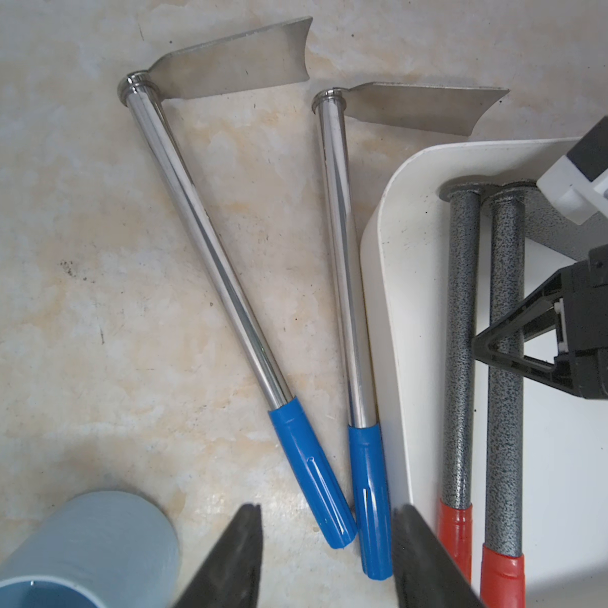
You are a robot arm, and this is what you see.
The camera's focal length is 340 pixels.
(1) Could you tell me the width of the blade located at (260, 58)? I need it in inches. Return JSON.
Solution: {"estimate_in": 1.6}
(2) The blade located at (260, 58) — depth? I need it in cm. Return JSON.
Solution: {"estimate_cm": 24.5}
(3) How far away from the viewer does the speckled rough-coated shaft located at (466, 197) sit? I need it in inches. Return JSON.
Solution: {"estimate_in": 9.5}
